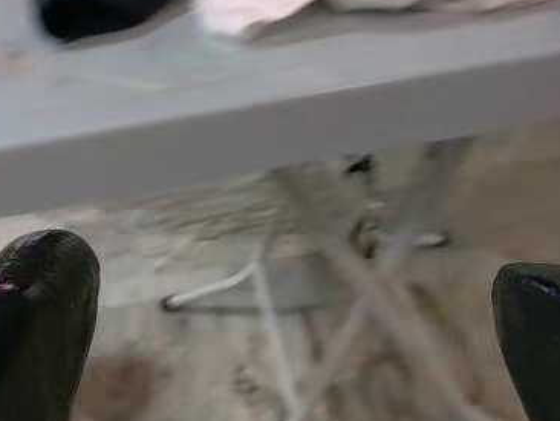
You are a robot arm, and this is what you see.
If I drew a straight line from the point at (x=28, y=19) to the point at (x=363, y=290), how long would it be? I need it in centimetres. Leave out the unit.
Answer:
43.8
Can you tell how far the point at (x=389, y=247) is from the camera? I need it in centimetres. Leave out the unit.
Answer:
72.3
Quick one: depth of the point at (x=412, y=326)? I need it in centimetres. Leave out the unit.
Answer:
73.9
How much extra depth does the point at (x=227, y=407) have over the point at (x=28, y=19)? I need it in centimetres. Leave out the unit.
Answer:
61.5
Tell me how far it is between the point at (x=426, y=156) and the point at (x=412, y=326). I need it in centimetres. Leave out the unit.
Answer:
20.5
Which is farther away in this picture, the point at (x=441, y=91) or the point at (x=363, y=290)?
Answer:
point at (x=363, y=290)
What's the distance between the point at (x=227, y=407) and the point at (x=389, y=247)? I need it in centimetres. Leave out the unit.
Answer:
47.9
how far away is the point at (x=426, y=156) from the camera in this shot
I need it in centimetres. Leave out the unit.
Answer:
67.7
